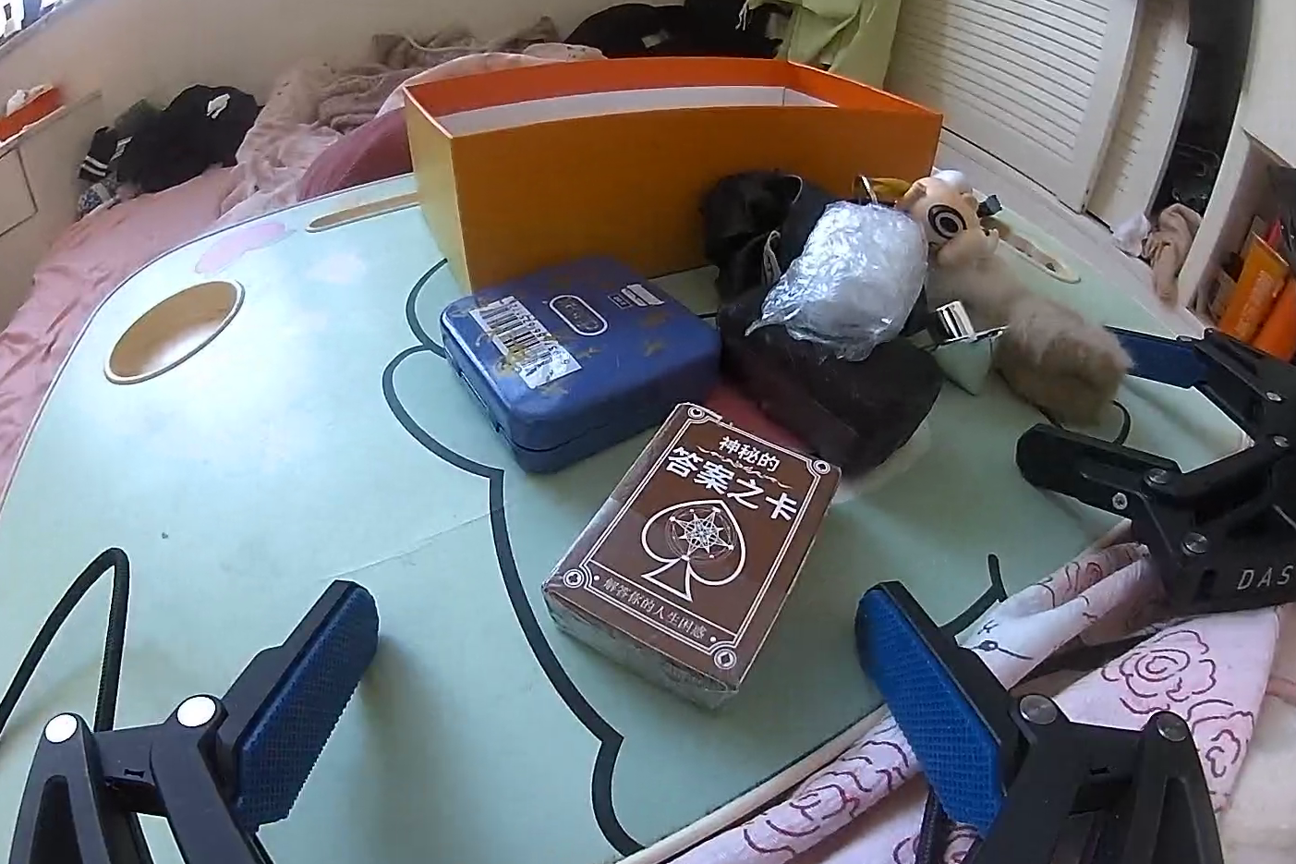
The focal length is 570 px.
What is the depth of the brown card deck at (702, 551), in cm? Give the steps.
Real size ≈ 4.0 cm
Edge pixels: (607, 500), (786, 596)
Size in pixels = sqrt((786 - 607)^2 + (596 - 500)^2) = 203 px
Distance = focal length * real size / size in pixels = 570 * 4.0 / 203 = 11.2 cm
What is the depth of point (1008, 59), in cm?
70.4
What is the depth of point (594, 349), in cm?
15.2
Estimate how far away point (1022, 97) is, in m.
0.721
